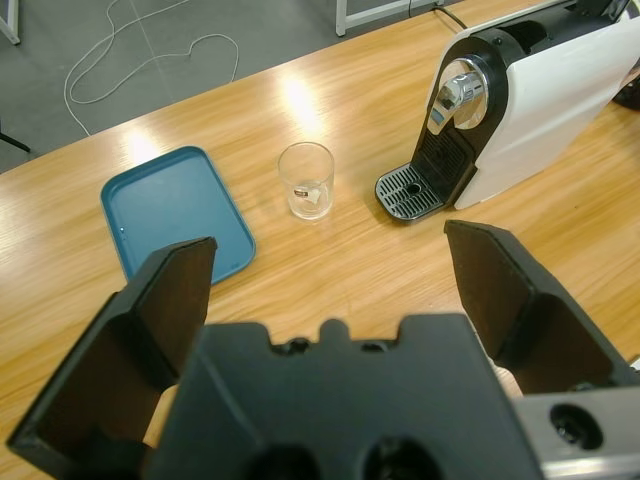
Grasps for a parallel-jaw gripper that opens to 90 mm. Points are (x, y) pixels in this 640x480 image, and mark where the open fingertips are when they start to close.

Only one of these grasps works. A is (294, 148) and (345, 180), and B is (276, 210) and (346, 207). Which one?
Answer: A

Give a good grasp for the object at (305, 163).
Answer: [[273, 181], [340, 174]]

